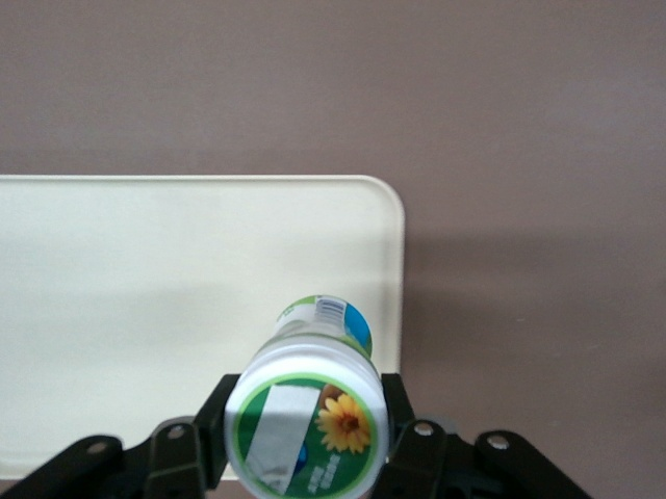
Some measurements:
Operator: How far does the camera sit from the spot at pixel (188, 43)? A rough figure will do.
Robot: 30cm
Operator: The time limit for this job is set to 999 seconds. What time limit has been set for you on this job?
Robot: 999 seconds
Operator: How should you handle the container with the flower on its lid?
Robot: Keep a steady, gentle grip around its sides so it doesn't slip or get crushed.
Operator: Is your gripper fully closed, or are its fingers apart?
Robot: Its fingers are apart, with a white container between them.
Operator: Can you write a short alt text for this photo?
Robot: Black gripper fingers on either side of a white container with a green flower-printed lid, above a white tray on a brownish surface.
Operator: I need to know: is the spot at pixel (125, 172) nearer the camera than the spot at pixel (608, 474) is?
Robot: yes
Operator: Relative to the camera, is the spot at pixel (608, 227) nearer than the point at (309, 416)?
Robot: no
Operator: What's the depth of the spot at pixel (286, 130) in this frame? A rough figure will do.
Robot: 31cm
